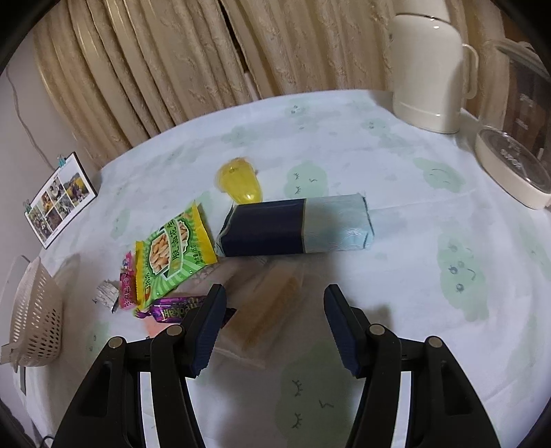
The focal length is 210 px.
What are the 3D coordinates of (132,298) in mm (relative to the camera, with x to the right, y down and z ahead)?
(-128, 59, 154)

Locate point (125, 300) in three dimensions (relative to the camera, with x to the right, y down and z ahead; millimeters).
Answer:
(-135, 60, 151)

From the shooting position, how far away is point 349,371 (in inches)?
3.82

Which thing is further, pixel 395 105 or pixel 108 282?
pixel 395 105

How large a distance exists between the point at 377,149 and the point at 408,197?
3.43 inches

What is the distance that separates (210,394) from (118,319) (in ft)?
0.408

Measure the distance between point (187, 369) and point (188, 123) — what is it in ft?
1.442

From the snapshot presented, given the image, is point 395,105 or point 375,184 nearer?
point 375,184

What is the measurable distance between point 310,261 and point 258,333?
0.065 m

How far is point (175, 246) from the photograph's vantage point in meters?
0.175

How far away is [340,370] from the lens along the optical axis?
0.099m

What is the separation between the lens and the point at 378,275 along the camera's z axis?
0.129 meters

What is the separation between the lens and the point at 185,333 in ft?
0.241

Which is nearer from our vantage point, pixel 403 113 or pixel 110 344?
pixel 110 344

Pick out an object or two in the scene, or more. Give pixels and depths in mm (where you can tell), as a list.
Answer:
- green-yellow snack bag (172, 252): 172 mm
- pink candy (126, 283): 163 mm
- purple candy (176, 308): 127 mm
- glass-lidded appliance (510, 172)
- clear-wrapped tan wafer pack (272, 307)
- yellow jelly cup (241, 183): 197 mm

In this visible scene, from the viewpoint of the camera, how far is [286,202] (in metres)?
0.173

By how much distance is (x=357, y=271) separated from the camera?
5.34 inches

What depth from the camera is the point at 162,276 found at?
0.158 metres
